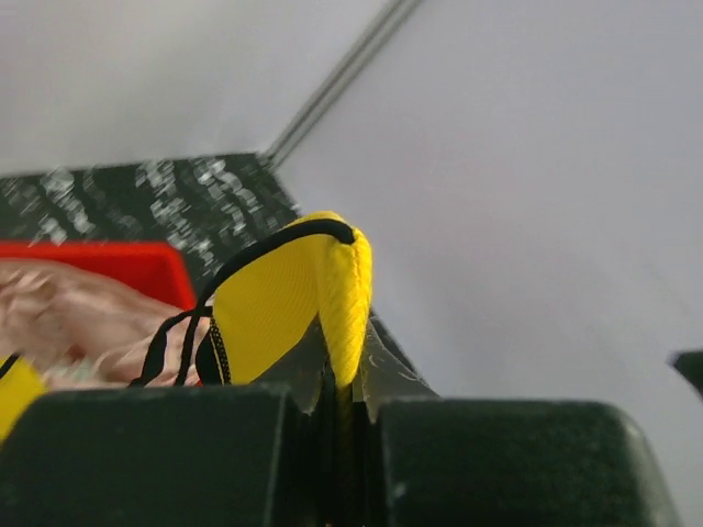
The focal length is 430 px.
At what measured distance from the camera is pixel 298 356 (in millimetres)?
101

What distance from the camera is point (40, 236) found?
18.37 inches

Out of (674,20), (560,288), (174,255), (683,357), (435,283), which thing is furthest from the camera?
(435,283)

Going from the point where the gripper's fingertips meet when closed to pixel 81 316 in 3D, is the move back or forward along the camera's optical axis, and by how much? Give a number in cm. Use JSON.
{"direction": "forward", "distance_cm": 21.4}

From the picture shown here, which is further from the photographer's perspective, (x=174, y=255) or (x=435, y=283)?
(x=435, y=283)

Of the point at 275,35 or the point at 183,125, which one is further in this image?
the point at 183,125

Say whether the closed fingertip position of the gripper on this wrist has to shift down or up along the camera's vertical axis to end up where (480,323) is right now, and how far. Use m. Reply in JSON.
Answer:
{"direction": "down", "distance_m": 0.081}

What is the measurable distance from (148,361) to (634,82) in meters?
0.67

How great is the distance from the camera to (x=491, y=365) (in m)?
0.78

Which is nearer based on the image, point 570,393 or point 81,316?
point 81,316

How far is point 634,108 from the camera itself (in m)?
0.57

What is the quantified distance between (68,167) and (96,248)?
193mm

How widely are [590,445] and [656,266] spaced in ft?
2.36

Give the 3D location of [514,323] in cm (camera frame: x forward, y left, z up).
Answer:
(73.9, -28.0, -9.7)

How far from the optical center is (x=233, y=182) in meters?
0.73

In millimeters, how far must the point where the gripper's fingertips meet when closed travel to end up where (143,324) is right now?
275

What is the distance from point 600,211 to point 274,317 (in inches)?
24.74

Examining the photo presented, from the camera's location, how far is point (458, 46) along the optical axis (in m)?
0.66

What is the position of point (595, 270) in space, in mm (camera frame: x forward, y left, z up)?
(653, -373, -5)

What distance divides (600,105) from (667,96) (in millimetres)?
76

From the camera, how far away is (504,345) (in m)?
0.76

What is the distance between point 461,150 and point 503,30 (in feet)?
0.59

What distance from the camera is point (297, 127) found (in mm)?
818

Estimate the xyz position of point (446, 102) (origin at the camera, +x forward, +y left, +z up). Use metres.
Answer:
(0.689, -0.151, 0.266)

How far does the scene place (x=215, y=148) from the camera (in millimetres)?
728

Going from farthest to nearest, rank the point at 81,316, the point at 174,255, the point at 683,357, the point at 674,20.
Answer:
the point at 674,20 > the point at 174,255 > the point at 81,316 > the point at 683,357

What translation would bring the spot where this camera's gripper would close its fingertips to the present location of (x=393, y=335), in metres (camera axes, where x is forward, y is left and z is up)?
(0.667, -0.079, -0.110)
